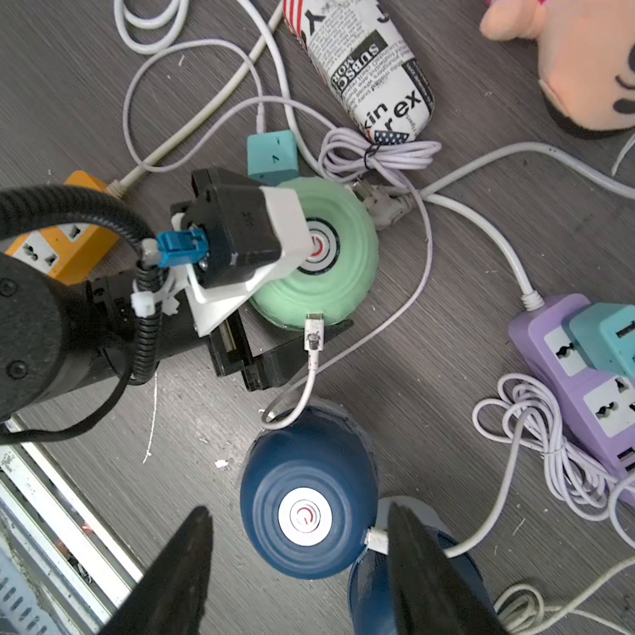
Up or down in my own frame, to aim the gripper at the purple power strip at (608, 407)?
down
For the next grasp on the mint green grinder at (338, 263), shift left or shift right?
right
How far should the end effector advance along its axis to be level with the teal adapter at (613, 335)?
0.131 m
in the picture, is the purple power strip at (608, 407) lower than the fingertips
no
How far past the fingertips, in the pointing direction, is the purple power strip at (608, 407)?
0.145 m
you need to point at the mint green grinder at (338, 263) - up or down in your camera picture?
up
